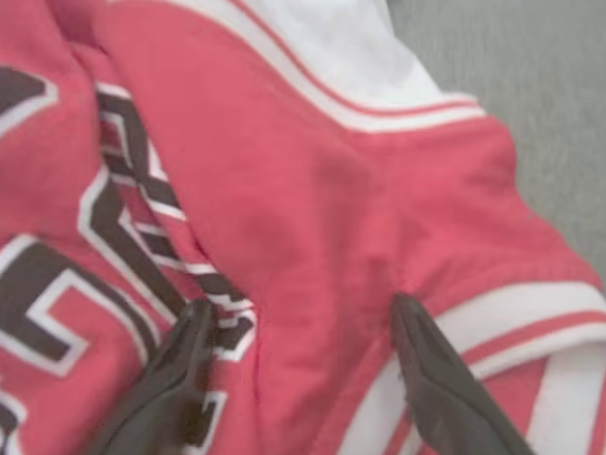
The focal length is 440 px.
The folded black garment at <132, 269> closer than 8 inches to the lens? not in view
Point to the garment. <310, 197>
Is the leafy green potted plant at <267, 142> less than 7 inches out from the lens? not found
